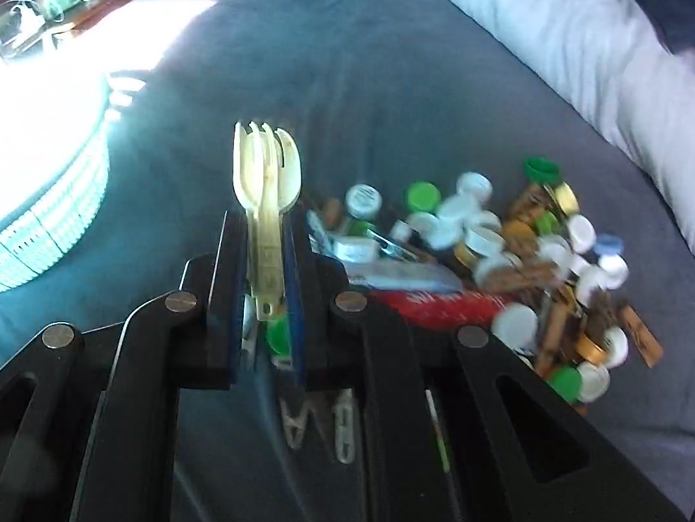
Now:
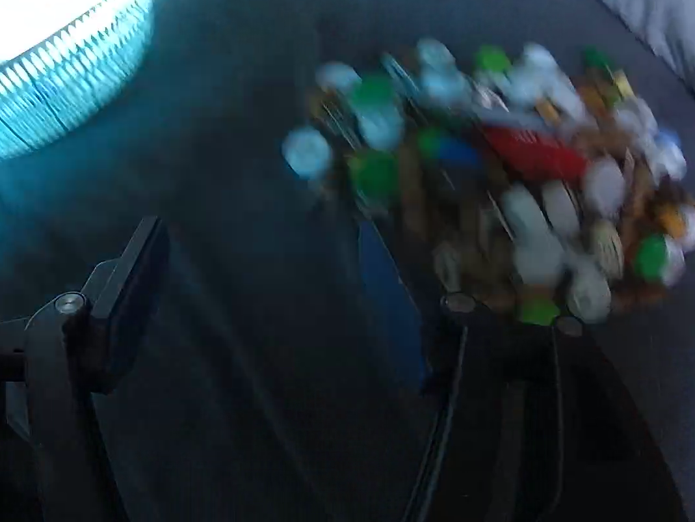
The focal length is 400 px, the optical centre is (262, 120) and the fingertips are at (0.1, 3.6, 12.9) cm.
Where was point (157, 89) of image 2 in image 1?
[112, 234]
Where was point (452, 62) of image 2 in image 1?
[376, 207]
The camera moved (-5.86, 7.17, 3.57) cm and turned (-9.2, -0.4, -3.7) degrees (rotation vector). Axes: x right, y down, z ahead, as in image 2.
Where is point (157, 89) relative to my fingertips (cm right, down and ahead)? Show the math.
Same point in image 1: (112, 234)
Lens distortion: too large to triangulate
Depth: about 34.6 cm
Right of the camera: about -9.4 cm
Down from the camera: about -2.7 cm
Offset = (right, down, depth) - fingertips = (-9.4, -2.7, 34.6) - (0.1, 3.6, 12.9) = (-9.5, -6.3, 21.7) cm
Between the fingers? no
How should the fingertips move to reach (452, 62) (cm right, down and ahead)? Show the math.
Same point in image 1: (376, 207)
Lens distortion: too large to triangulate
Depth: about 30.9 cm
Right of the camera: about 16.0 cm
Down from the camera: about -4.9 cm
Offset = (right, down, depth) - fingertips = (16.0, -4.9, 30.9) - (0.1, 3.6, 12.9) = (15.9, -8.5, 18.0) cm
Between the fingers? no
